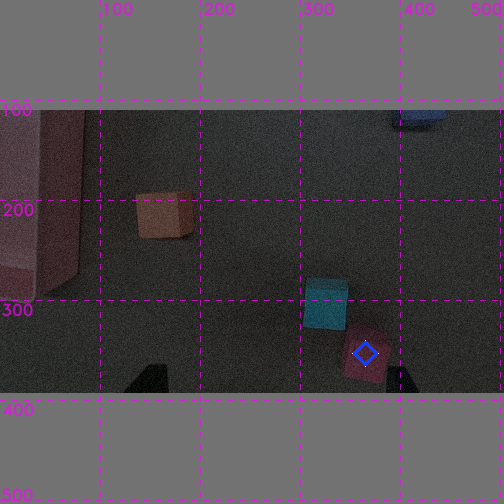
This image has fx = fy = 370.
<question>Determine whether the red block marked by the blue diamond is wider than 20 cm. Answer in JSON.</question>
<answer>{"answer": false}</answer>
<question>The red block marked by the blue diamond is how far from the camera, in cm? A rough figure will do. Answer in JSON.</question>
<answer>{"answer_cm": 53}</answer>
